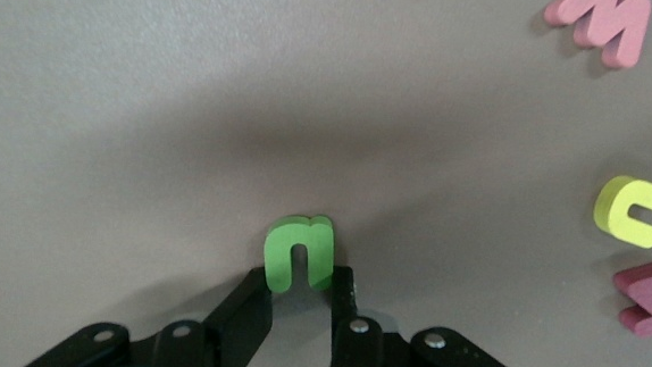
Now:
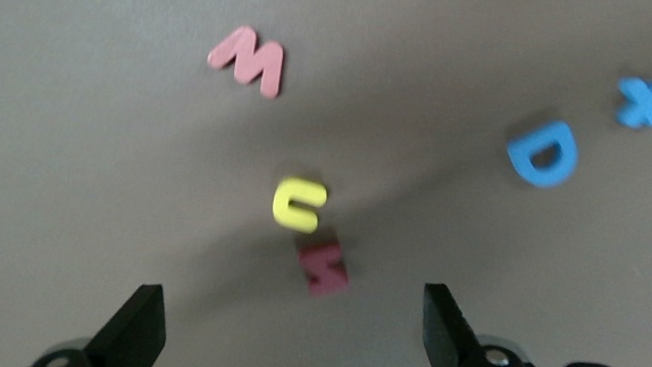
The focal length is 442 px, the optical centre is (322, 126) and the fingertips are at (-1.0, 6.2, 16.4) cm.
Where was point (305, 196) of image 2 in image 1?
[649, 202]
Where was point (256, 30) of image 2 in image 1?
out of view
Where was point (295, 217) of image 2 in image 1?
[632, 228]
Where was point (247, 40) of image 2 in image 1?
out of view
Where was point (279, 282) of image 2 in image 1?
[588, 312]
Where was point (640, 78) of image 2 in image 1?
out of view
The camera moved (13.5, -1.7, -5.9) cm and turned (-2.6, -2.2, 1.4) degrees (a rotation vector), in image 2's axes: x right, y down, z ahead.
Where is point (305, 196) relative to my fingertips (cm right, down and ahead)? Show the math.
Match in image 1: (649, 202)
Lens distortion: small
Without the rotation = (649, 202) rotated by (2.6, 2.2, -1.4) degrees = (675, 175)
Parallax in x = 675 − 305 = 370 px
Pixels from centre = 675 − 322 = 353 px
Depth = (focal length × move right − pixels from centre × move ahead) ÷ parallax = (442 × 13.5 − 353 × (-5.9)) ÷ 370 = (5967 − (-2082.7)) ÷ 370 = 8049.7 ÷ 370 = 21.8 cm
Right of the camera = (x − centre x) × depth ÷ focal length = (305 − 322) × 21.8 ÷ 442 = -0.8 cm
Down from the camera = (y − centre y) × depth ÷ focal length = (196 − 126) × 21.8 ÷ 442 = 3.5 cm
Offset = (right, down, depth) − fingertips = (-0.8, 3.5, 21.8) − (-1.0, 6.2, 16.4) = (0.2, -2.7, 5.4) cm
Between the fingers? no
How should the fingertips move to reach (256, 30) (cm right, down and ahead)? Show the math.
Match in image 1: out of view, so can't triangulate
Depth by eye ≈ 20.6 cm
Right of the camera = (x − centre x) × depth ÷ focal length = (256 − 322) × 20.6 ÷ 442 = -3.1 cm
Down from the camera = (y − centre y) × depth ÷ focal length = (30 − 126) × 20.6 ÷ 442 = -4.5 cm
Offset = (right, down, depth) − fingertips = (-3.1, -4.5, 20.6) − (-1.0, 6.2, 16.4) = (-2.1, -10.7, 4.2) cm
Between the fingers? no
